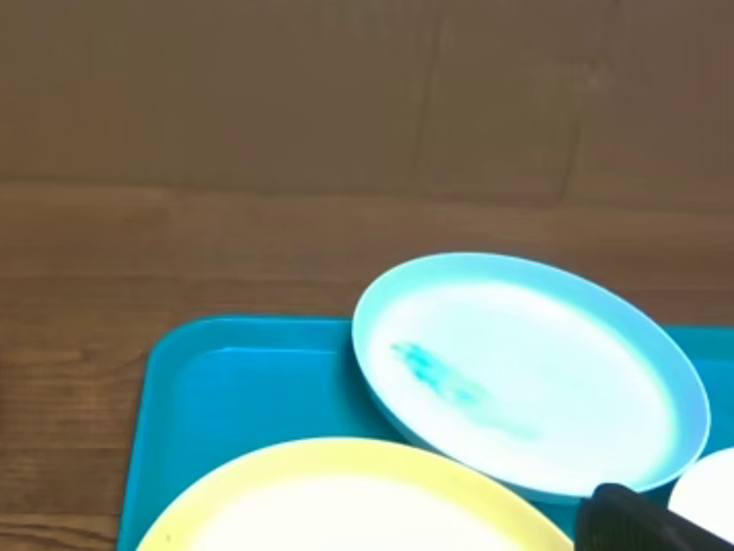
The point at column 153, row 340 and the point at column 640, row 161: which of them is farther from the lens? The point at column 640, row 161.
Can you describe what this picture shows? A light blue oval dish with a teal smear, a pale yellow dish and part of a white item sit on a blue tray on a wooden surface, with a dark gripper tip at the lower right.
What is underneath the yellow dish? A blue tray
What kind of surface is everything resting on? A brown wooden surface
Please give distance of the light blue plate @ column 533, row 369 from the point at column 375, row 286. 10.2cm.
